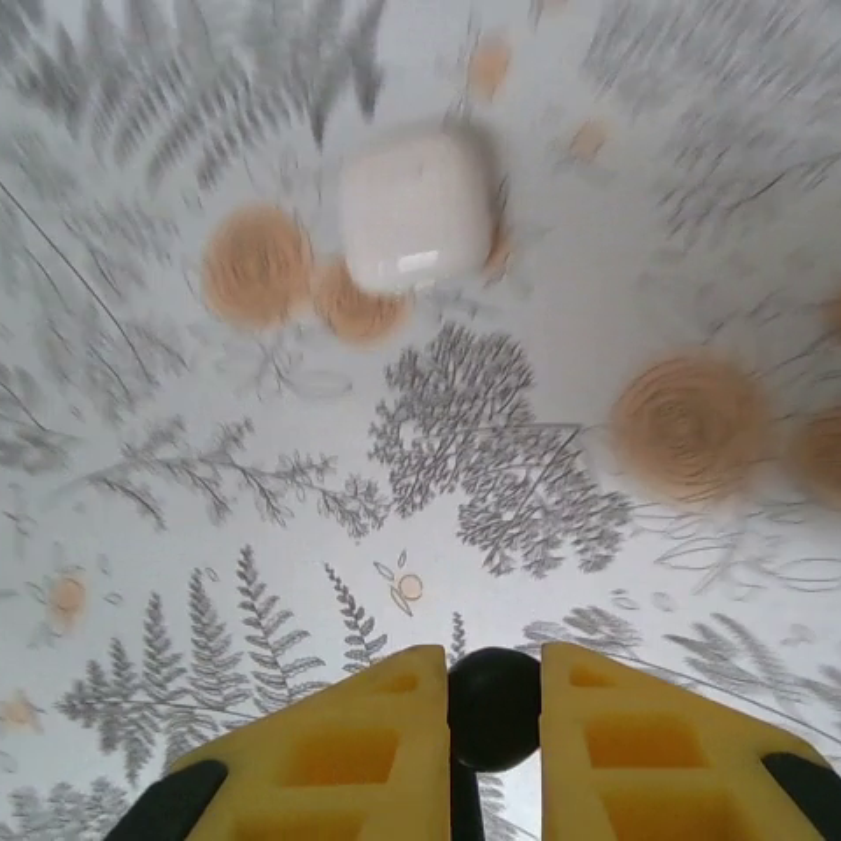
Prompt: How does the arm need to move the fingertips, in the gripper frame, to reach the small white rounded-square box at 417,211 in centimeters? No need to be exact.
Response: left: 2 / up: 4 / forward: 13

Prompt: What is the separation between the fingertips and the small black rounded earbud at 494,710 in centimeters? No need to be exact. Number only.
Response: 1

